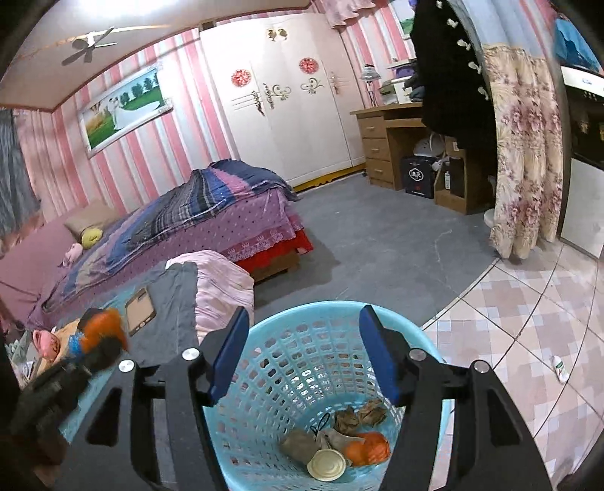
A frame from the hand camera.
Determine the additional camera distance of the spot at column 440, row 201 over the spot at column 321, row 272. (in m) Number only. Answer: 0.24
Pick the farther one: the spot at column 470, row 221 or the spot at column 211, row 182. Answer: spot at column 211, row 182
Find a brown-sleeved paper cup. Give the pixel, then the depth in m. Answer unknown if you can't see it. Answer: unknown
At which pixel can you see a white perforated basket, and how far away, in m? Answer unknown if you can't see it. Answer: unknown
